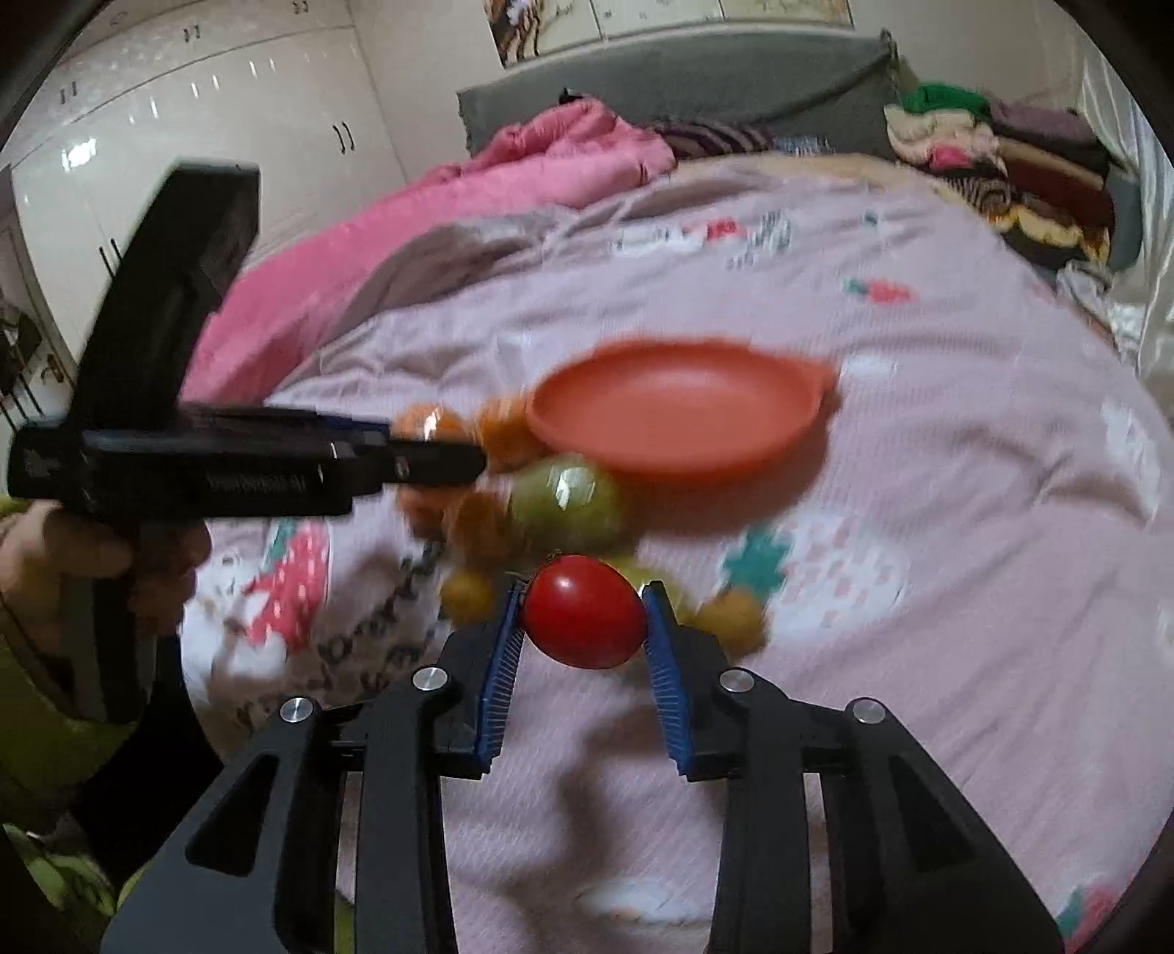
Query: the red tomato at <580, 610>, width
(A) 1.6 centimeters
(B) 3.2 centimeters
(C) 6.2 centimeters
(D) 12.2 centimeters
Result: (B)
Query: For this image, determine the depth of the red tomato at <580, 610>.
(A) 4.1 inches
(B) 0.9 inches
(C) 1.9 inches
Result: (A)
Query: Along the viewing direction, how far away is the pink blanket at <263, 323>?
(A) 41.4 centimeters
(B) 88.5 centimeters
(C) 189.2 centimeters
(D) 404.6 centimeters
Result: (A)
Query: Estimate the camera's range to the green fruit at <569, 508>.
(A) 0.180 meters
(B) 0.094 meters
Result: (A)
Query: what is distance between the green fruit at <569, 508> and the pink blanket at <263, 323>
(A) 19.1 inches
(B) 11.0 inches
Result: (A)
